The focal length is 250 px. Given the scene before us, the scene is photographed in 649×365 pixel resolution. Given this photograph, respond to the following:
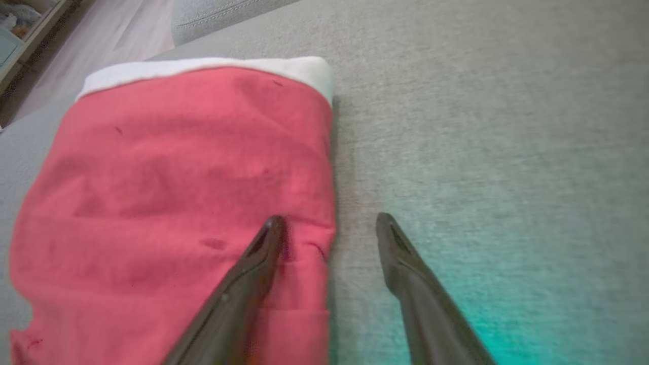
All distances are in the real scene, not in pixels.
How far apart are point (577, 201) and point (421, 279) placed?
0.195 feet

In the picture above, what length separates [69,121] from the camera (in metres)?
0.119

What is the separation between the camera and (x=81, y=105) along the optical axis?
0.403ft

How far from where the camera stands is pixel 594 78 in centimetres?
9.4

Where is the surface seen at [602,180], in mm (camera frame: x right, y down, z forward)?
(95, -8, 81)

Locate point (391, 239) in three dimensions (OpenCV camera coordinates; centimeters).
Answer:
(2.3, 1.3, 8.8)

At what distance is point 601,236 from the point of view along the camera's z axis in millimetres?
75

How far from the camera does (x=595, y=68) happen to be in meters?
0.095

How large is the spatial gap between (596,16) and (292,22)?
0.193 m

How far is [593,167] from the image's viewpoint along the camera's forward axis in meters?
0.082

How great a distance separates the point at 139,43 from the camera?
4.093ft

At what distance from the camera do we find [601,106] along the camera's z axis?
0.090m
